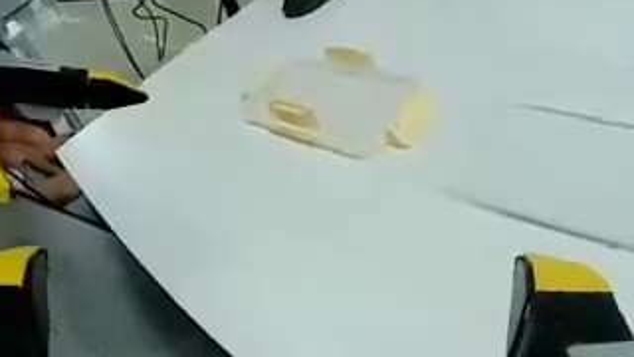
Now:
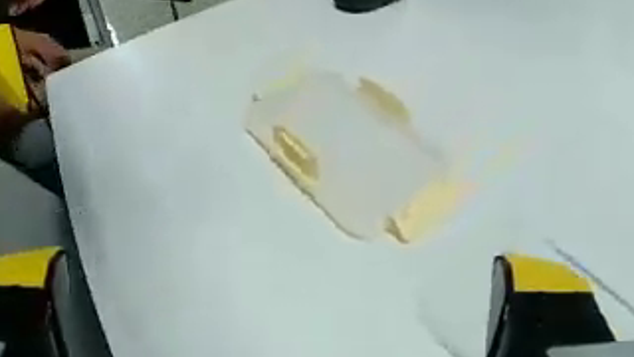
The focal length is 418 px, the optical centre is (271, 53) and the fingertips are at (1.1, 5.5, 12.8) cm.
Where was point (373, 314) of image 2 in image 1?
[399, 202]
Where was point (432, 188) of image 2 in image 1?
[411, 103]
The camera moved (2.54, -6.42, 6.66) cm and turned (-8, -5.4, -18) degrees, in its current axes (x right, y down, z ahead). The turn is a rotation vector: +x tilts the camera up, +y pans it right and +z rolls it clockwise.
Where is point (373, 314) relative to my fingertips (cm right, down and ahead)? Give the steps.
Same point in image 1: (399, 202)
Lens distortion: too large to triangulate
Depth by eye ≈ 21.6 cm
Right of the camera ≈ 6.3 cm
Down from the camera ≈ 16.1 cm
From the fingertips = (right, down, depth) - fingertips = (6.3, 16.1, 21.6) - (1.1, 5.5, 12.8) = (5.2, 10.6, 8.8) cm
If I closed now, would that point be between the fingertips? no
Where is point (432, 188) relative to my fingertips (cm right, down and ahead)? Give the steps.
Same point in image 1: (411, 103)
Lens distortion: too large to triangulate
Depth by eye ≈ 29.0 cm
Right of the camera ≈ 12.2 cm
Down from the camera ≈ 10.3 cm
From the fingertips = (right, down, depth) - fingertips = (12.2, 10.3, 29.0) - (1.1, 5.5, 12.8) = (11.1, 4.8, 16.2) cm
If I closed now, would that point be between the fingertips? no
